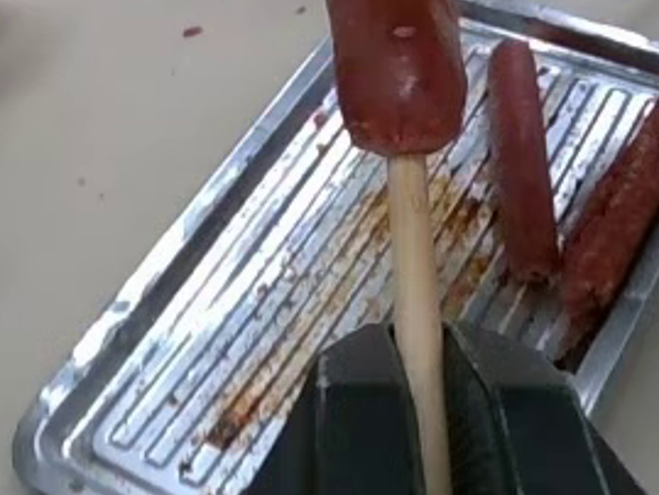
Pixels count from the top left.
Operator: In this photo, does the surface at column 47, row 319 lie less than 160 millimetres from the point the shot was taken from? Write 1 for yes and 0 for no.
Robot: 0
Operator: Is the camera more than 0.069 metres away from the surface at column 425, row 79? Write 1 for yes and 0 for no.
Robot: 1
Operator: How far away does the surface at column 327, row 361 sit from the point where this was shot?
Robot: 8.2 centimetres
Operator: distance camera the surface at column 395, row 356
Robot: 8.4 centimetres
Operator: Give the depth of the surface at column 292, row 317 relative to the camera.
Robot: 27.3 centimetres
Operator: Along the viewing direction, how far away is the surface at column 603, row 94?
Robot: 30.5 centimetres
